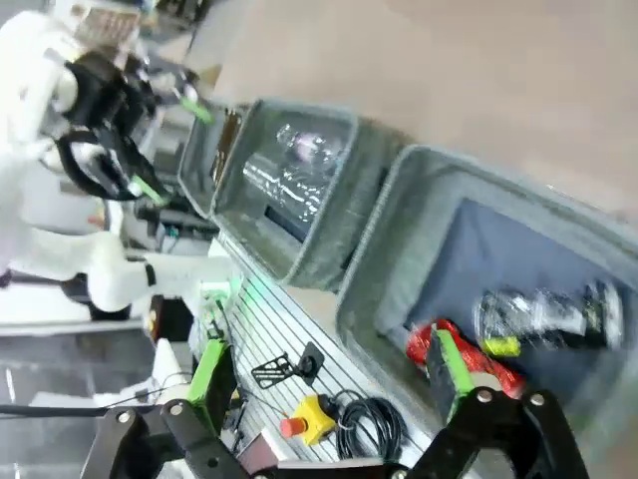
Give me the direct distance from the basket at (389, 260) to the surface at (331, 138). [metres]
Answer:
Looks like 0.220 metres.
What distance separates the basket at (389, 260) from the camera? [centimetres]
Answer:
That's 40.1 centimetres.
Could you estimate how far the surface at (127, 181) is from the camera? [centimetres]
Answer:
Estimated at 33.9 centimetres.
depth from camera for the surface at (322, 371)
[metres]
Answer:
I'd say 0.700 metres.
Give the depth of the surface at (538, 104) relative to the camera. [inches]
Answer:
It's 12.2 inches away.
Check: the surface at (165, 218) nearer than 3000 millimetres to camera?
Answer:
yes
